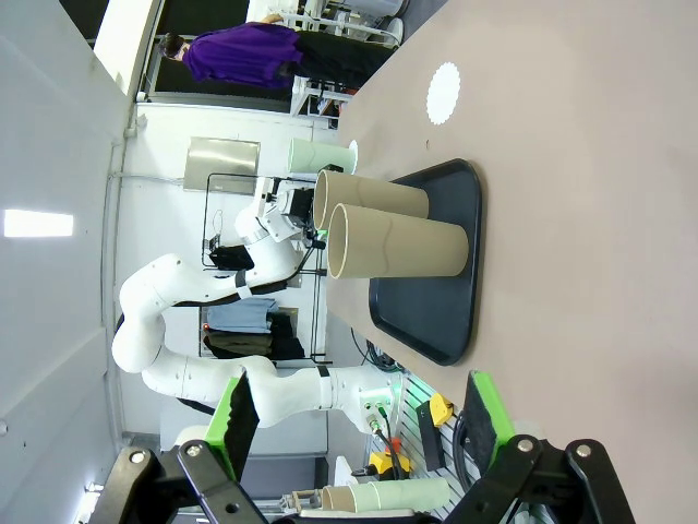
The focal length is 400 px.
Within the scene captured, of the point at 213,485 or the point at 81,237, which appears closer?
the point at 213,485

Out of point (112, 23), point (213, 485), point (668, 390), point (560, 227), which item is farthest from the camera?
point (112, 23)

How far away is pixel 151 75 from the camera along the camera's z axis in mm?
3879

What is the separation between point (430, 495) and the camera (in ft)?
2.278

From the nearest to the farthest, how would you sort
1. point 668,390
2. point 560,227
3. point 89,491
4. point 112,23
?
point 668,390 < point 560,227 < point 89,491 < point 112,23

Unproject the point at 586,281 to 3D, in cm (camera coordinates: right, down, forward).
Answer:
(19.4, 0.8, 29.4)

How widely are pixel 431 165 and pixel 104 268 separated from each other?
13.112ft

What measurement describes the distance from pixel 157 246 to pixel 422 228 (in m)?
4.050

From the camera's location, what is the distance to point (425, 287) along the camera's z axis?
0.570 m

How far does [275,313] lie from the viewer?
4212mm

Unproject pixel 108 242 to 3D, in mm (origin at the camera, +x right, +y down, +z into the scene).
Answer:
(-2542, -296, 3545)

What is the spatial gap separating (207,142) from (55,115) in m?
1.929

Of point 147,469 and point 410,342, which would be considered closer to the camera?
point 147,469

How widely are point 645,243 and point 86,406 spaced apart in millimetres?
4145

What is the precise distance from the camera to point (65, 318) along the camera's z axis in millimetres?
2665

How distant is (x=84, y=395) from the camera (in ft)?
9.672

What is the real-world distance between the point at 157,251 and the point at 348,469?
11.599 ft

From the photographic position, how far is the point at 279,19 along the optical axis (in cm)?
211.2

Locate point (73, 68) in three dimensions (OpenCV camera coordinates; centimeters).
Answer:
(-212.6, -153.8, 216.8)

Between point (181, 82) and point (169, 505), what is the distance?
16.212 feet

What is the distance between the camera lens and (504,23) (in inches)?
15.18

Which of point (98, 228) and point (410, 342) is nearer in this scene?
point (410, 342)

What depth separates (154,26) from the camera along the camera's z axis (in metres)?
3.709
